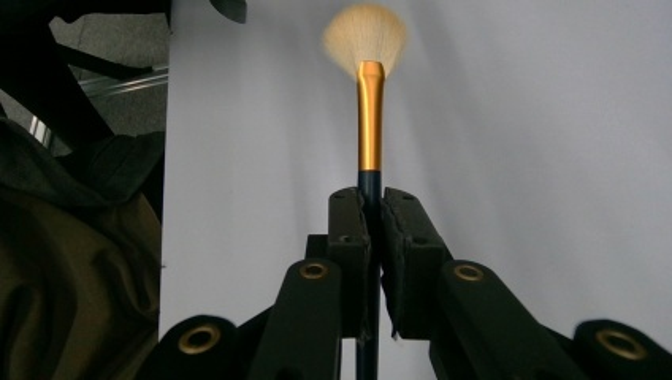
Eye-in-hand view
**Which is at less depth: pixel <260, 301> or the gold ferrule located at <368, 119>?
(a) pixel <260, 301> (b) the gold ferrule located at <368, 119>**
(b)

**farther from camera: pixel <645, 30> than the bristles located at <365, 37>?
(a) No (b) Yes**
(b)

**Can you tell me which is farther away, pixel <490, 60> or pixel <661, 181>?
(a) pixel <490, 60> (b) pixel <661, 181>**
(a)

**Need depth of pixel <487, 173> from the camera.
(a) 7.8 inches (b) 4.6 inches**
(a)

